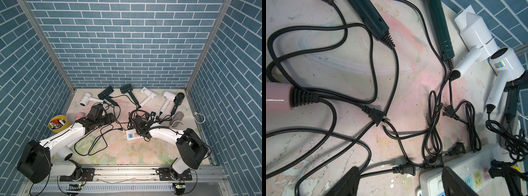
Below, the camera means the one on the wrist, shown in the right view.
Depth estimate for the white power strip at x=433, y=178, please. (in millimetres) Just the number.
200
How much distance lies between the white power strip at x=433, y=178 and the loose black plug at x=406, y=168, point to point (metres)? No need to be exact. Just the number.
0.06
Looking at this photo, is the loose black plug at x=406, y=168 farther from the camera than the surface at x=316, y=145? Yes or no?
yes
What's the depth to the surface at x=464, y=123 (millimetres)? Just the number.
297
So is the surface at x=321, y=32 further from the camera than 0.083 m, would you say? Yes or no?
yes
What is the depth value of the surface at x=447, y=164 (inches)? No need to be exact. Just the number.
10
